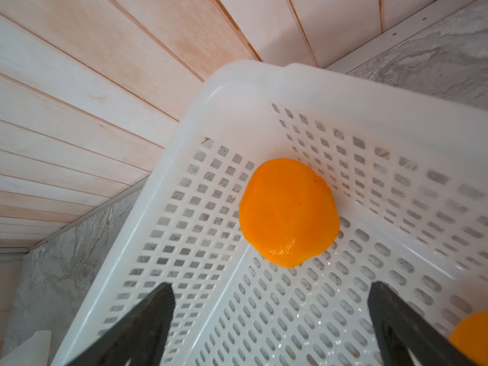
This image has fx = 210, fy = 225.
- Check the distance from my fingertips to the orange @ (288, 214). (in m) Format: JSON
- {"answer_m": 0.050}
